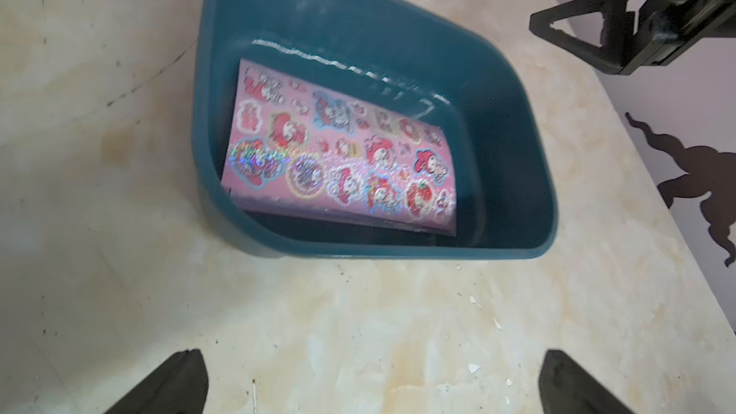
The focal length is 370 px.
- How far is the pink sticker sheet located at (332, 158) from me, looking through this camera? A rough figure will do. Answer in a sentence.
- In this image, the depth of the pink sticker sheet located at (332, 158) is roughly 246 mm.
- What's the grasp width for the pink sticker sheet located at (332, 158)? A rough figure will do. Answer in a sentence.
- Measured across, the pink sticker sheet located at (332, 158) comes to 90 mm.
